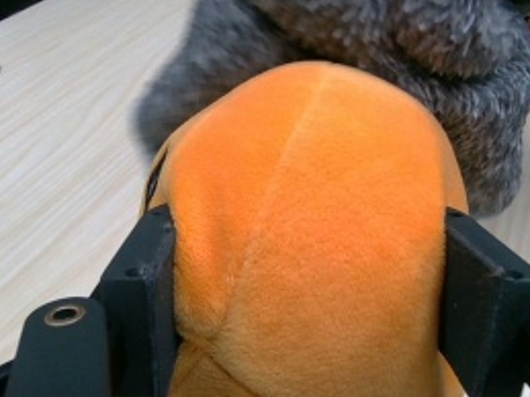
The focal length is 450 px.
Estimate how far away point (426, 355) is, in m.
0.082
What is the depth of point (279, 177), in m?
0.079
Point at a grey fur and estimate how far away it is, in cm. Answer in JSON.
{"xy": [404, 17], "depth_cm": 11.8}
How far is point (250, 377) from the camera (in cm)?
7.5
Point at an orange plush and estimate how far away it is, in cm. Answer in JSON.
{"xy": [307, 187], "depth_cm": 7.9}
